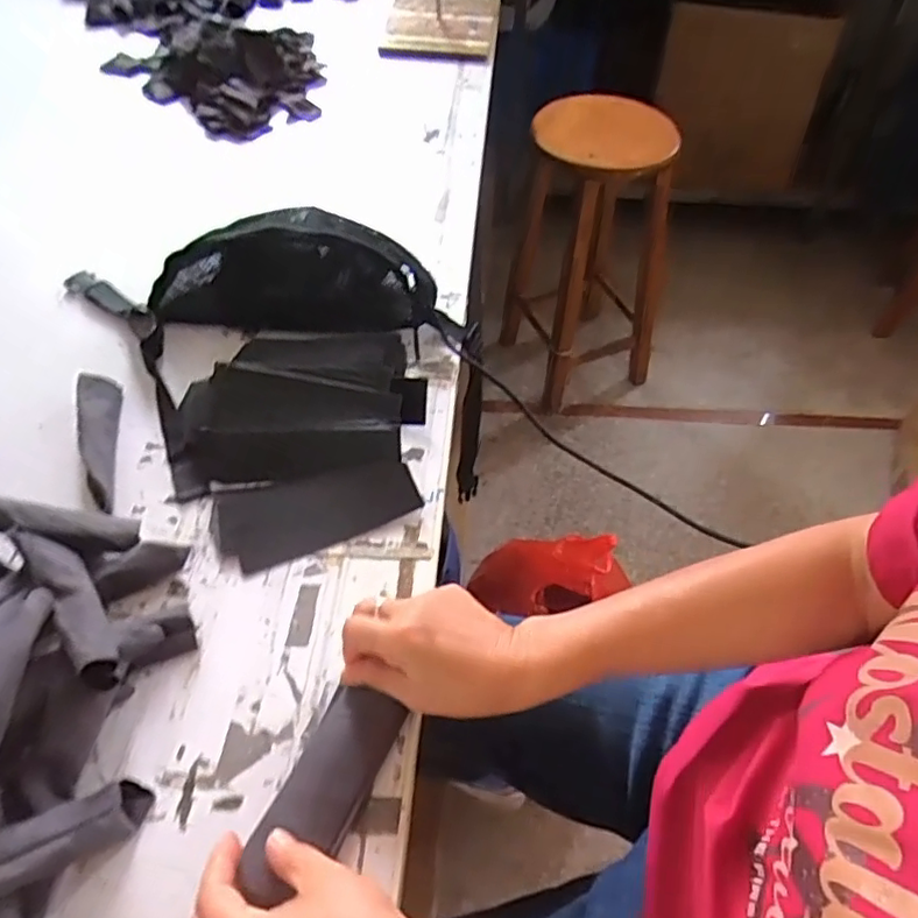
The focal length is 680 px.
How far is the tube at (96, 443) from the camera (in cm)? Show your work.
Opposite edges: (100, 375), (100, 510)
True size ≈ 11.6 cm
Size in pixels = 510 - 375 = 135 px
Distance = focal length × true size / size in pixels = 680 × 11.6 / 135 = 58.4 cm
